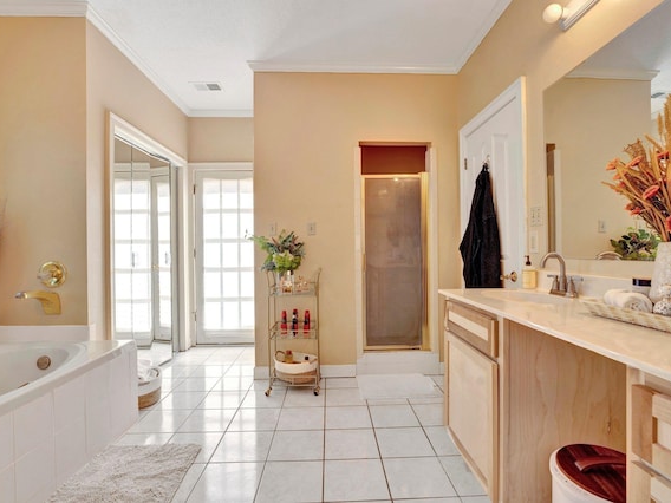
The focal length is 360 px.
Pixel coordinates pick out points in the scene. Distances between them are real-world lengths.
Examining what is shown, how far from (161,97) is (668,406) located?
3.93 m

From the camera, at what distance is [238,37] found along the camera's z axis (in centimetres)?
265

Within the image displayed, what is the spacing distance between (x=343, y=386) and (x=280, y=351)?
589 mm

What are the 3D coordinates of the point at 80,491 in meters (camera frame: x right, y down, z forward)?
(-1.12, 1.06, 1.63)

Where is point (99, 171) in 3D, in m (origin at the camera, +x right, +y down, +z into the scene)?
(-1.59, -0.54, 2.51)

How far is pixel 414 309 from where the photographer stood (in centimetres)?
327

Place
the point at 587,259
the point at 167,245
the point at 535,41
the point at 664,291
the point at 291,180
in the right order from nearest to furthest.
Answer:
the point at 664,291 → the point at 587,259 → the point at 535,41 → the point at 291,180 → the point at 167,245

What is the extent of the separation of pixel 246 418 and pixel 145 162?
231 centimetres

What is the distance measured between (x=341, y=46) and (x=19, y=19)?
2.08 metres

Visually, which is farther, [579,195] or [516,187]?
[516,187]

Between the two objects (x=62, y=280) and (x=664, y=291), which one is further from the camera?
(x=62, y=280)

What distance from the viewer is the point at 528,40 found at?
200 centimetres

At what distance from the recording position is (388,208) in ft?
10.8

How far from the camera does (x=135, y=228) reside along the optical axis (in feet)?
9.94

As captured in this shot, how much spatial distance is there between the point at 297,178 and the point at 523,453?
2420mm

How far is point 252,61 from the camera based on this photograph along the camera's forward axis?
2992mm

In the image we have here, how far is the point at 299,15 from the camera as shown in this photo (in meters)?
2.41

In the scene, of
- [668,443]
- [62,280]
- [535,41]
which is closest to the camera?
[668,443]

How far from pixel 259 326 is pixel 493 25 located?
2.80 m

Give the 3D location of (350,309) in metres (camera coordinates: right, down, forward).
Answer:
(0.13, 0.49, 3.06)

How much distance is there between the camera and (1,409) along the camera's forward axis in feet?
4.37

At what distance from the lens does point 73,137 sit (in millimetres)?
2353

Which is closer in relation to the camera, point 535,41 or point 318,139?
point 535,41
